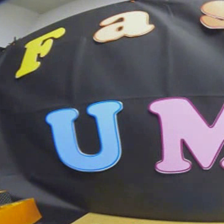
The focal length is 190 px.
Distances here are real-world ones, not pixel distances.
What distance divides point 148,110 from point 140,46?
0.887 feet

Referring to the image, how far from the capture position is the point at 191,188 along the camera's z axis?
1.830ft

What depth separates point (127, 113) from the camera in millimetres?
656

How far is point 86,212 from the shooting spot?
0.790 meters

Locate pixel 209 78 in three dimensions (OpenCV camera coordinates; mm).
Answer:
(284, -134, 514)

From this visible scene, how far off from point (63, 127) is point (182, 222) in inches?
26.76

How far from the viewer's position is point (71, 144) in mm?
759

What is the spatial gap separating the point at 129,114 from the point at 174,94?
173 mm

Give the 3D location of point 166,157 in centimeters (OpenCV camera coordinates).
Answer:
(18.5, 17.4, 59.0)

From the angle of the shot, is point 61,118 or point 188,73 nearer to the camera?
point 188,73

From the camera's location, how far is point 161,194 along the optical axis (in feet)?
2.022

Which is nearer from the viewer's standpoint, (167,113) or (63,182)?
(167,113)

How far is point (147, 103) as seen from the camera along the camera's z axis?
61.9cm

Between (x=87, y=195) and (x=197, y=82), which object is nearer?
(x=197, y=82)

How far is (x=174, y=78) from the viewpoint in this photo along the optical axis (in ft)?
1.864

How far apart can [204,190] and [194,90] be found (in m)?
0.400

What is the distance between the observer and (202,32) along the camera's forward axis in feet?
1.692

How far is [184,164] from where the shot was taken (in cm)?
56.4

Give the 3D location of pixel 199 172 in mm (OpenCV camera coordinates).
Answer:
(291, 228, 539)

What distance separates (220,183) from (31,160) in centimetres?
80.1

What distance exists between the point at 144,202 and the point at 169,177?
0.609 ft
